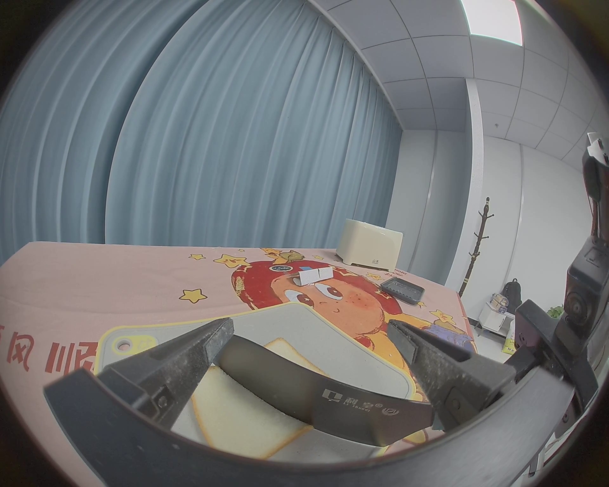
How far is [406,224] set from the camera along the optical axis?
2.41m

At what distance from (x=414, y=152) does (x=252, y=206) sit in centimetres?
282.8

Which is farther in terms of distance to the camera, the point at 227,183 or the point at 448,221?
the point at 448,221

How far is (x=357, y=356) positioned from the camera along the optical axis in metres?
0.16

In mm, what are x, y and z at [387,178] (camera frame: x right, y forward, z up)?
(1283, 2279, 989)

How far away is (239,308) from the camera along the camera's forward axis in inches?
8.09

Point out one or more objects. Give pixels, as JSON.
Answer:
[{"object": "bread", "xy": [240, 421]}]

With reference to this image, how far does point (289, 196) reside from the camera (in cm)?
115.4

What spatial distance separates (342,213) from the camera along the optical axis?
1.68m

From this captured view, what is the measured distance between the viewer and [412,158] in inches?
89.57

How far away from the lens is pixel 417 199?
2.28 meters

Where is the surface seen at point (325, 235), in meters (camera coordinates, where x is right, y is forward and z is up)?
(0.207, 1.586, 0.064)

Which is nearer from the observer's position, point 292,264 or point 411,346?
point 411,346

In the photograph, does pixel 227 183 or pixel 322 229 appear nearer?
pixel 227 183

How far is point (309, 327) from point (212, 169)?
0.89 metres

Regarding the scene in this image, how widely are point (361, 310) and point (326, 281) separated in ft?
0.39

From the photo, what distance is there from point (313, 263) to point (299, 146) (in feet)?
3.19

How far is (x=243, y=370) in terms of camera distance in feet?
0.32
